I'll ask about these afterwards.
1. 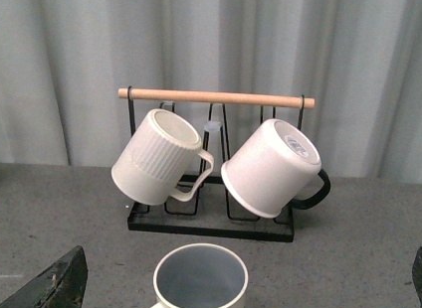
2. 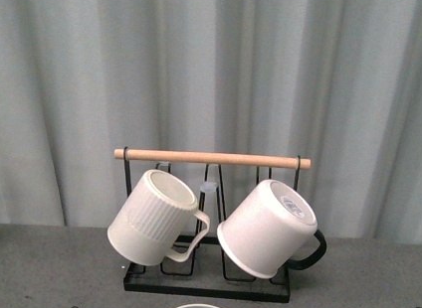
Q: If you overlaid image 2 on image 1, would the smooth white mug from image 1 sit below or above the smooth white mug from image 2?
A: Above
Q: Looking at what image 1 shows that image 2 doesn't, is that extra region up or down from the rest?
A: Down
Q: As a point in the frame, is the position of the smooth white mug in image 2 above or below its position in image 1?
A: Below
